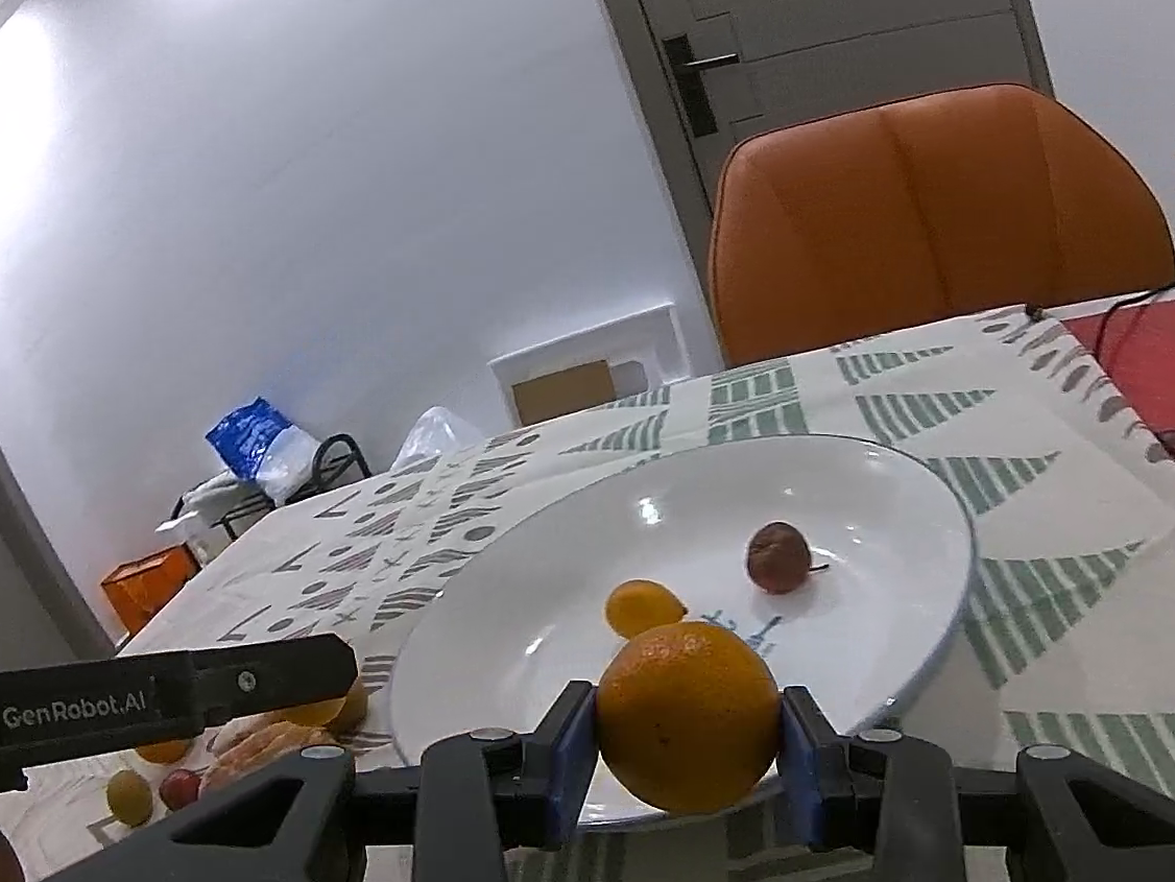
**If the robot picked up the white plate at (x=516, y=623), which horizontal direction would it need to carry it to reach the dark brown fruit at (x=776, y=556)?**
right

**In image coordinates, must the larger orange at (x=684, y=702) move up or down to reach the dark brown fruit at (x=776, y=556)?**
up

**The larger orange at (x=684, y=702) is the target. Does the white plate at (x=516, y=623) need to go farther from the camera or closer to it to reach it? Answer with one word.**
closer

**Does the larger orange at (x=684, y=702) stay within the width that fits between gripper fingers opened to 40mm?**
Yes

